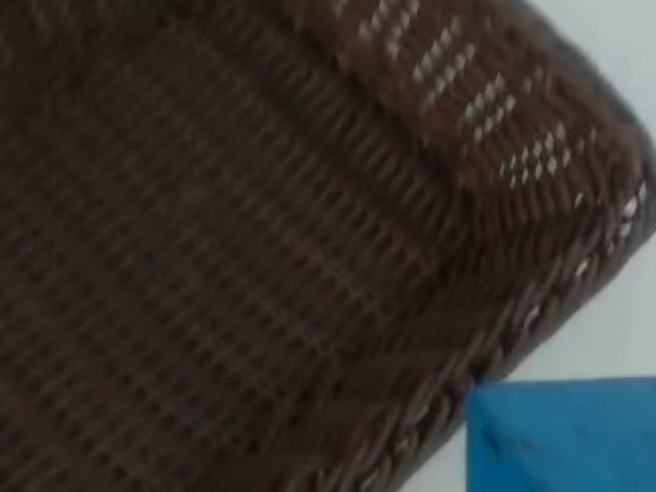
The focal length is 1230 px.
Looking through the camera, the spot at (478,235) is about 398 millimeters away.
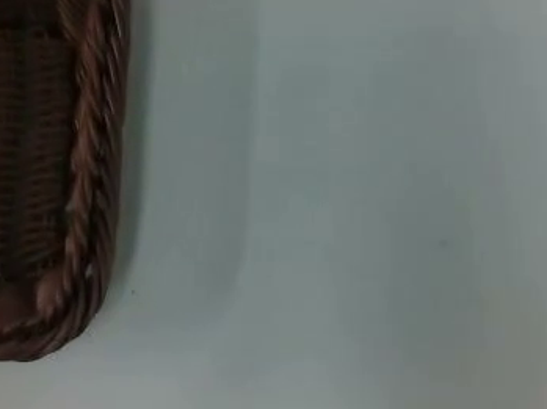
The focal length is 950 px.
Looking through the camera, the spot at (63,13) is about 439 millimeters away.
